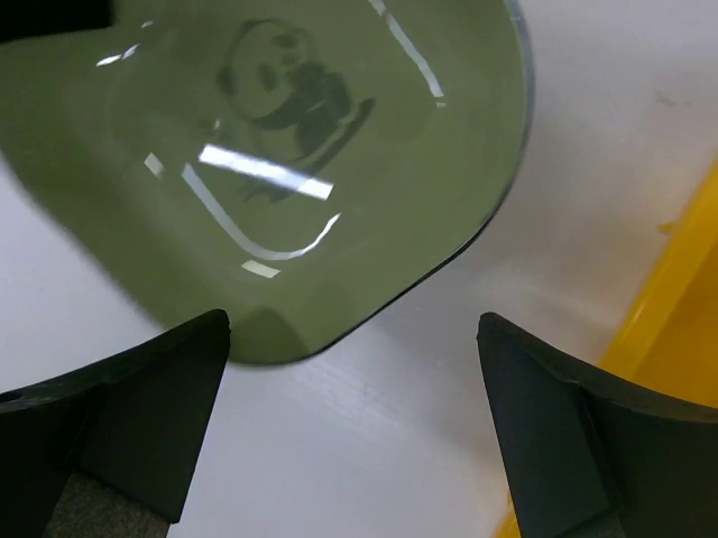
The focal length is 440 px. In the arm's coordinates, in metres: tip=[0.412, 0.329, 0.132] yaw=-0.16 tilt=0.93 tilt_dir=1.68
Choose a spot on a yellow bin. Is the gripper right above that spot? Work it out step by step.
Yellow bin: at (664, 346)
Spot straight below the gripper: (422, 302)
Error right in the image ≈ 0.120 m
Error up in the image ≈ -0.019 m
Image right, in the arm's axes = (cos(yaw), sin(yaw)) = (cos(-0.16), sin(-0.16)) = (0.987, -0.159)
Image up, in the arm's axes = (-sin(yaw), cos(yaw)) = (0.159, 0.987)
Move = error right × image right + error up × image up = 0.120 × (0.987, -0.159) + (-0.019) × (0.159, 0.987) = (0.115, -0.038) m
Goal = tip + move = (0.412, 0.329) + (0.115, -0.038) = (0.527, 0.291) m
Length of the move = √(0.115² + (-0.038)²) = 0.121 m
Lined up (within 0.02 m)? 0.121 ≥ 0.02, so no
